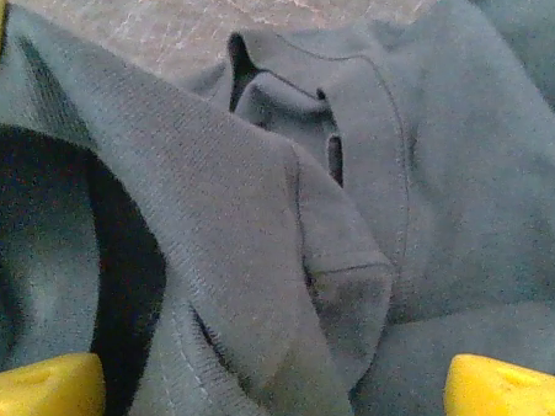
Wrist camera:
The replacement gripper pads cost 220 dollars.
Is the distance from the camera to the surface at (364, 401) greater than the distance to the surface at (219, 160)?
yes
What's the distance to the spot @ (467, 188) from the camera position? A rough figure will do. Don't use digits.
seventeen centimetres
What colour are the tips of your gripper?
The tips of my gripper are yellow.
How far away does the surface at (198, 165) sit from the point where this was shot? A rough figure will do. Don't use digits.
eight centimetres
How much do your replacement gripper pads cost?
The replacement gripper pads cost 220 dollars.
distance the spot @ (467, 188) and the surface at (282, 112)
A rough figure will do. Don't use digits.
eleven centimetres
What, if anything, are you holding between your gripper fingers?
Nothing is clearly gripped
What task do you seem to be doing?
Handling or folding a garment
